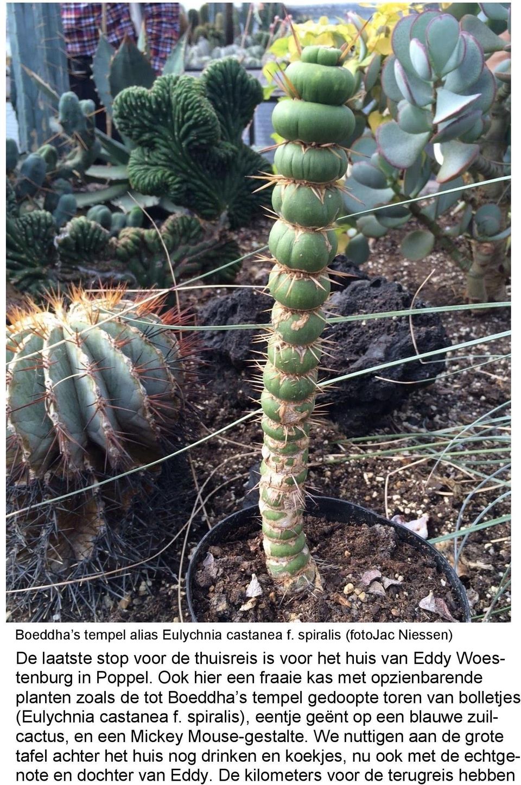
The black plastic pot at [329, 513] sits 0.600 metres from the camera.
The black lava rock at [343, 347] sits 0.680 metres from the camera.
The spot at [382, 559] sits 0.560 metres from the camera.
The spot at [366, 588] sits 0.546 metres from the camera.
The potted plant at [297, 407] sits 0.486 metres from the camera.
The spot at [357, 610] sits 0.535 metres from the camera.
